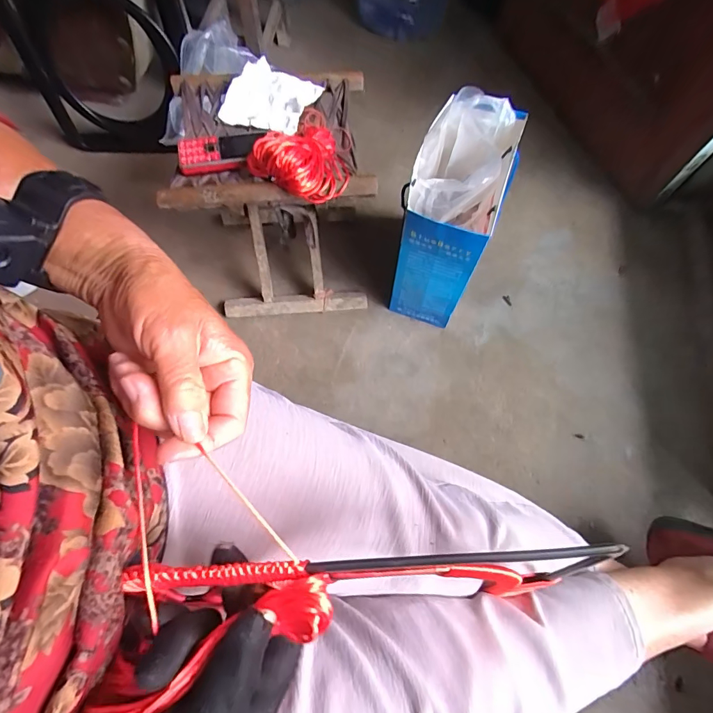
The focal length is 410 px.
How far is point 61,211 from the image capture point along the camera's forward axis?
24.3cm

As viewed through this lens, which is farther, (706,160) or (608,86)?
(608,86)

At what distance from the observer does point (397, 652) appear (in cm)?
30.5

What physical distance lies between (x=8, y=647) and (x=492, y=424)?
67.6 centimetres

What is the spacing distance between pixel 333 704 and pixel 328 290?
0.633m

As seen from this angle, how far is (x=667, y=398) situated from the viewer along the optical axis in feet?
2.423

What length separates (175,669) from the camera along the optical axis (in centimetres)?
19.9

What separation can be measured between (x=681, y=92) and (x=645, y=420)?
61.7 centimetres

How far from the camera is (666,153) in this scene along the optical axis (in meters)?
0.824

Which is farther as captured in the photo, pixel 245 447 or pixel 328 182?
pixel 328 182

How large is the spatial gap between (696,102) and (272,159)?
785 mm

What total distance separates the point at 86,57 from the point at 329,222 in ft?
2.120

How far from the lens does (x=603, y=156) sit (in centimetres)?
95.8

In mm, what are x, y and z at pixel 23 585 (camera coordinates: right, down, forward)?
(-143, 98, 174)

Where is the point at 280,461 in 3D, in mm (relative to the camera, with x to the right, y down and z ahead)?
(-58, 79, 309)

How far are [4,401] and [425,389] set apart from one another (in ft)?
2.098

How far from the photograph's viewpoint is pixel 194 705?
0.613 feet

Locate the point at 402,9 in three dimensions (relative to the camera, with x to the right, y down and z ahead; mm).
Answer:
(126, -941, 1102)

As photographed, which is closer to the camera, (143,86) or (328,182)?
(328,182)

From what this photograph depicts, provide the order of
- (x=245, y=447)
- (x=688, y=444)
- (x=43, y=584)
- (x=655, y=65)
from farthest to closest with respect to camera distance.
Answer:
1. (x=655, y=65)
2. (x=688, y=444)
3. (x=245, y=447)
4. (x=43, y=584)

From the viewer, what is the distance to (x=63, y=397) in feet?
0.743

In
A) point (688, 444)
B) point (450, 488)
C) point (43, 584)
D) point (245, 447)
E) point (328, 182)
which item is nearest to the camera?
point (43, 584)

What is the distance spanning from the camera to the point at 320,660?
0.985 feet
